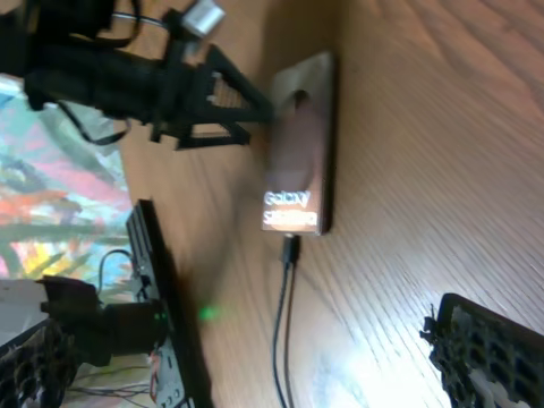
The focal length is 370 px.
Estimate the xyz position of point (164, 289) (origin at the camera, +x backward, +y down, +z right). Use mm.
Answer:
(-466, 111, -139)

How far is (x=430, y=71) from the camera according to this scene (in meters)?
0.264

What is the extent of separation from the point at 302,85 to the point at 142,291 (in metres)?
0.335

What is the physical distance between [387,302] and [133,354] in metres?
0.305

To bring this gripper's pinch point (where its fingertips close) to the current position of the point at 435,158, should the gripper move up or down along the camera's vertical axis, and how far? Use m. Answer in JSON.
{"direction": "up", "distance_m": 0.065}

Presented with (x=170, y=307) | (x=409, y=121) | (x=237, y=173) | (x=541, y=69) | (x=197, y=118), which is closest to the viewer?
(x=541, y=69)

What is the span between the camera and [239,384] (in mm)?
366

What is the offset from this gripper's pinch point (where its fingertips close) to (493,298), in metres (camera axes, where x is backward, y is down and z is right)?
(-0.126, 0.019, 0.134)

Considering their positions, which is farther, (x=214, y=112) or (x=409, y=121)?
(x=214, y=112)

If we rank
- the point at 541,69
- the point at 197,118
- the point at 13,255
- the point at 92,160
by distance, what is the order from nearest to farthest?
the point at 541,69 → the point at 197,118 → the point at 92,160 → the point at 13,255

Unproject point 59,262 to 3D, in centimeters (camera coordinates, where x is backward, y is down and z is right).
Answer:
(-115.8, 19.5, -70.7)

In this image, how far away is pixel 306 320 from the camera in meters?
0.315

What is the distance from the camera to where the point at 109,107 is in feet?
1.005

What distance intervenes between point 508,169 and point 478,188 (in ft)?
0.060

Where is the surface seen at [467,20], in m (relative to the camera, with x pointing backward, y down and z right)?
(-0.250, -0.120, 0.127)

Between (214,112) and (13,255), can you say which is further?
(13,255)

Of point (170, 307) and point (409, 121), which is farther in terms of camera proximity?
point (170, 307)

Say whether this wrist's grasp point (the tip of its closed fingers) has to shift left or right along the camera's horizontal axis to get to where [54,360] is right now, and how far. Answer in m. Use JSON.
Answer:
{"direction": "left", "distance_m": 0.042}

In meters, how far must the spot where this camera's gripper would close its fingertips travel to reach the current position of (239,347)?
0.301

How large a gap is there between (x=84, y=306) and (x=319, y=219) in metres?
0.268

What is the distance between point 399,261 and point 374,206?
0.144ft

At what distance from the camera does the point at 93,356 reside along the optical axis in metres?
0.375

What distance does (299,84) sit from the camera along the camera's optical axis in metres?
0.347

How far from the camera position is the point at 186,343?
0.431m

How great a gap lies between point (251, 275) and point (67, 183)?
79.0cm

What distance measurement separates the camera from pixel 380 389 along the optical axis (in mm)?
262

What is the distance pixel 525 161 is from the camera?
218 millimetres
